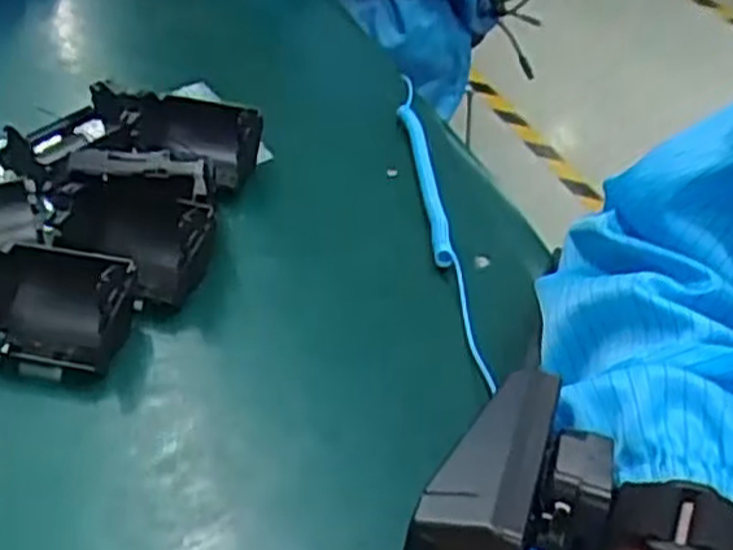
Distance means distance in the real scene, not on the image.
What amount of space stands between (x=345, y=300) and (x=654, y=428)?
19.7 cm

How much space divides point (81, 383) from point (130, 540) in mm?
84

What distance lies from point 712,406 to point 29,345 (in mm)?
283

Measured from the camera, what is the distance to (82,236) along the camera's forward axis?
42.3 cm

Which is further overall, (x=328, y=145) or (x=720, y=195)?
(x=328, y=145)

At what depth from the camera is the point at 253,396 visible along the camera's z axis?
379 mm

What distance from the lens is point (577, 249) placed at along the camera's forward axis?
1.227 feet

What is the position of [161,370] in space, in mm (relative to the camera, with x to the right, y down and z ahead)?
(-90, 42, 385)

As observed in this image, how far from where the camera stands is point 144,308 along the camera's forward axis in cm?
40.9

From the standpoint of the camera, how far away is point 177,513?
32.8cm

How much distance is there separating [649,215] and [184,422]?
0.200 m

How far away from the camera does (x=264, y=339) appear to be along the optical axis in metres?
0.409

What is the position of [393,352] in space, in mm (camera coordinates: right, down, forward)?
(12, 35, 400)

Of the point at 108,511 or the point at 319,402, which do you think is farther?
the point at 319,402

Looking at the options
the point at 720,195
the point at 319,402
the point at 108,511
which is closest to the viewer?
the point at 720,195

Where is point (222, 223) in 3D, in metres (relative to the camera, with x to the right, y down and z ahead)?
(-0.076, -0.027, 0.464)

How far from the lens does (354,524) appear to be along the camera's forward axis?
32.6 centimetres

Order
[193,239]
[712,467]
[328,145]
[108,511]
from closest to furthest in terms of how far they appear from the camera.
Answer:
[712,467] < [108,511] < [193,239] < [328,145]

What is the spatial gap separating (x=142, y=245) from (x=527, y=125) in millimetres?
1571

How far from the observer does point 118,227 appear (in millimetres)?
425

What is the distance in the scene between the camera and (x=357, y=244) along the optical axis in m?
0.452

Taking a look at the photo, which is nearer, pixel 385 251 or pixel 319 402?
pixel 319 402
